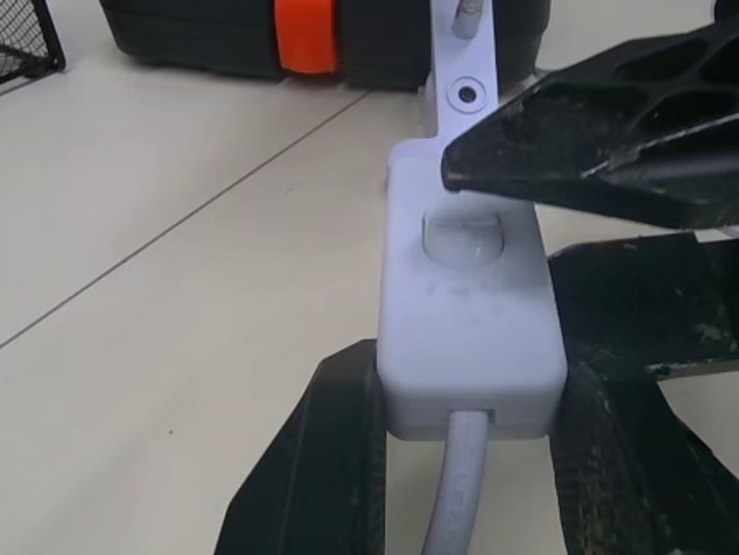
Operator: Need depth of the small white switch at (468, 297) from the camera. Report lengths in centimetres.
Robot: 8.7 centimetres, roughly.
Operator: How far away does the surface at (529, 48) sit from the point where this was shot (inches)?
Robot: About 14.3 inches from the camera.
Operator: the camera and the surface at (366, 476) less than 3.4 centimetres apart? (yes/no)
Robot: No.
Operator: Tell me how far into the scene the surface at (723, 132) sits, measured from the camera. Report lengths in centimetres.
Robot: I'd say 6.8 centimetres.
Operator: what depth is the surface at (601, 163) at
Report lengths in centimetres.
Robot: Looks like 7.5 centimetres.
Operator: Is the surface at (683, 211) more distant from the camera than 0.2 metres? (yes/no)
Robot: No.
